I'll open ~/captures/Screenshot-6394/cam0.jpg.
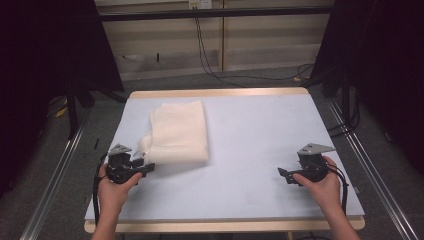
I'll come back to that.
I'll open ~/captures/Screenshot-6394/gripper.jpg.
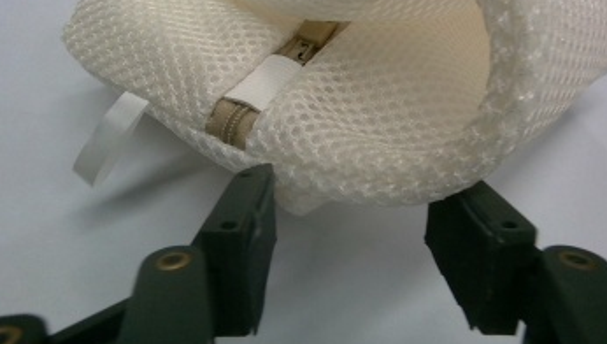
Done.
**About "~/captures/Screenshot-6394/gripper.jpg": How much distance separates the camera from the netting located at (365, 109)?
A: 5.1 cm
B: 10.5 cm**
B

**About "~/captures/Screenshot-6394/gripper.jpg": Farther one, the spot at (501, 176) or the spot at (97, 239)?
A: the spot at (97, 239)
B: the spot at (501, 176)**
B

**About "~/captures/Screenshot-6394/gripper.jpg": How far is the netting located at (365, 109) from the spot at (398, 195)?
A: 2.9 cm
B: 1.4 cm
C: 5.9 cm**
A

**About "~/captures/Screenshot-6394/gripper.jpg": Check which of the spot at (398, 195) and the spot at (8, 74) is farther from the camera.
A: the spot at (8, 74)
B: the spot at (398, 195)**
A

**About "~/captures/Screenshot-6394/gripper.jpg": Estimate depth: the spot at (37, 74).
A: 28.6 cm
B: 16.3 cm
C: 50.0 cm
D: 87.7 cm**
B

